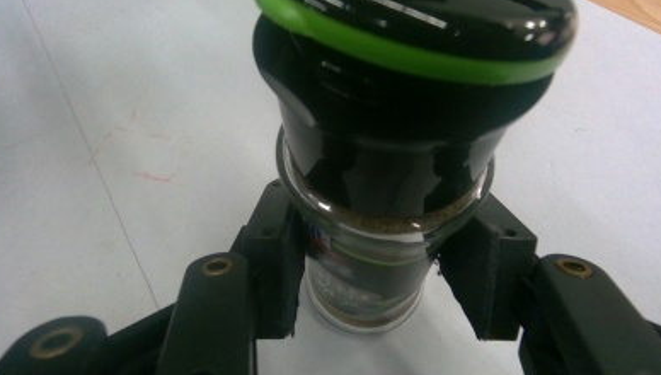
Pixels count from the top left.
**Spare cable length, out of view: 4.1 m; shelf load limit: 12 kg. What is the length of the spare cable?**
4.1 m

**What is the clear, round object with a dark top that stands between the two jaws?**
a spice jar or grinder

**How much more distant than the spot at pixel 31,360 is the spot at pixel 605,58?**
The front-to-back separation from the spot at pixel 31,360 back to the spot at pixel 605,58 is 148mm.

**Is the bulky black cap located at 414,69 at less than 30mm from the camera? (yes/no)**
No

**Tell me if the spot at pixel 310,184 is beyond 33mm from the camera. (yes/no)**
Yes

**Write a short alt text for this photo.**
A gripper's jaws sit on either side of a clear jar on a white tabletop.

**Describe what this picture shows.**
A black two-fingered gripper is positioned around a clear container with a black top and a green band, standing on a white surface.

